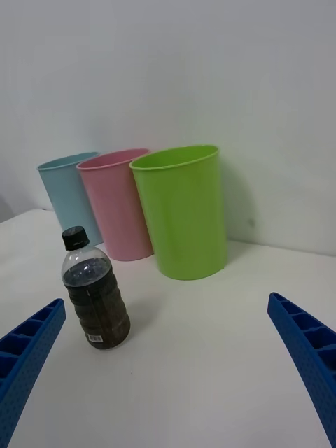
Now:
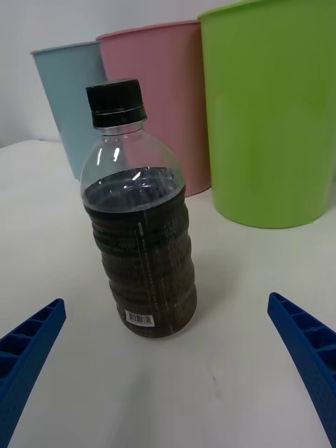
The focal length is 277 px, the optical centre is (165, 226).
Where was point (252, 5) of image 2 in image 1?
[149, 171]
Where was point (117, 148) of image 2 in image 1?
[77, 256]
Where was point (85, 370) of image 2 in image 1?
[66, 368]
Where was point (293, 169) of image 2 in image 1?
[191, 246]
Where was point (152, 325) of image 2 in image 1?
[102, 341]
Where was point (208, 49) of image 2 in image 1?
[136, 182]
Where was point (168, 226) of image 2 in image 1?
[102, 290]
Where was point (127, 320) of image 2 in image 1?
[89, 339]
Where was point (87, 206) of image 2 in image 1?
[64, 284]
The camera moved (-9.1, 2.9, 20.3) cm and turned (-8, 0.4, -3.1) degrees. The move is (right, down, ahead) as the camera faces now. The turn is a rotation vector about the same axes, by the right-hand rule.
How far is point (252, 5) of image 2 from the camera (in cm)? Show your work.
Match in image 1: (149, 171)
Lens distortion: too large to triangulate
Depth by eye ≈ 21.8 cm
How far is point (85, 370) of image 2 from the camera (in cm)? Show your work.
Match in image 1: (66, 368)
Lens distortion: small
Without the rotation = (66, 368) rotated by (8, -0.4, 3.1) degrees = (63, 317)
Shift in y = 317 - 370 = -53 px
Pixels from centre = 317 - 226 = 91 px
Depth = (focal length · move down - pixels from centre · move ahead) / shift = (277 · 2.9 - 91 · 20.3) / (-53) = (803.3 - 1847.3) / (-53) = -1044 / (-53) = 19.7 cm
